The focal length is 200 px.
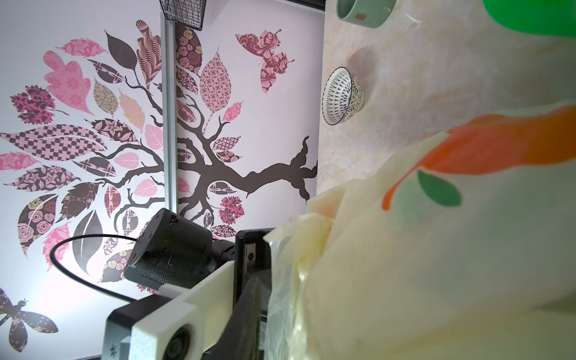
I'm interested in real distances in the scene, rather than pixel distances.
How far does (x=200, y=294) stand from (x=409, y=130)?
36.9 cm

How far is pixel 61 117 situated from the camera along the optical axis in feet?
1.620

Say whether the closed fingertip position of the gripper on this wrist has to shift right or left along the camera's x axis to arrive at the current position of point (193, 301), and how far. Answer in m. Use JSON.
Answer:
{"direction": "left", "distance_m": 0.057}

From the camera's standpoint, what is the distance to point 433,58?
0.305 meters

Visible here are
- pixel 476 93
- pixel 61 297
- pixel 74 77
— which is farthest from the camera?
pixel 61 297

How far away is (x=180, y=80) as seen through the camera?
1.850 ft

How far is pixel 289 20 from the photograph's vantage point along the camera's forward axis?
24.90 inches

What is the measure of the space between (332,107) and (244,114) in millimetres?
272

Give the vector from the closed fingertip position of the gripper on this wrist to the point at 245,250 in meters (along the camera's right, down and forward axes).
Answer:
(-0.031, 0.011, 0.077)

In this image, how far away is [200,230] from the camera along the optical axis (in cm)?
23.2

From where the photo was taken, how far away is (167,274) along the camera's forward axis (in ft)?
0.644

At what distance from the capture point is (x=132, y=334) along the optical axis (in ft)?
0.333

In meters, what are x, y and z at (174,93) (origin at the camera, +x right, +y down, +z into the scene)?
(-0.283, -0.198, 0.537)

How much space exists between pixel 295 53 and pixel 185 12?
322 mm

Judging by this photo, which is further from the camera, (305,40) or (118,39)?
(305,40)

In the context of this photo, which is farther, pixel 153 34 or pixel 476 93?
pixel 153 34

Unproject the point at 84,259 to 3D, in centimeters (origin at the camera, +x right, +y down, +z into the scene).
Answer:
(-52.5, 21.6, 53.8)

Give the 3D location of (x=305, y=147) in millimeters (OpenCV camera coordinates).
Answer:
(85, -83, 697)

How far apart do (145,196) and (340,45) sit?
0.660 meters

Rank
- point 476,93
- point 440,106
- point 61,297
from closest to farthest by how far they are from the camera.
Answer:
point 476,93
point 440,106
point 61,297

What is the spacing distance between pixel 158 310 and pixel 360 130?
455 mm

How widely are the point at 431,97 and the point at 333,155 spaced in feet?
0.896

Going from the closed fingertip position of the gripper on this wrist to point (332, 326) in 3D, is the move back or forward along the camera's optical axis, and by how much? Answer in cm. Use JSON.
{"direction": "back", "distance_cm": 3.1}

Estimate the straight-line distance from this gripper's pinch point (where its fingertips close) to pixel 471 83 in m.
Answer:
0.333

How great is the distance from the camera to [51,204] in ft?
1.656

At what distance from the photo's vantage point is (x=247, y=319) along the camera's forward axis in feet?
0.222

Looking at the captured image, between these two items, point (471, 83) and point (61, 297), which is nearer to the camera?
point (471, 83)
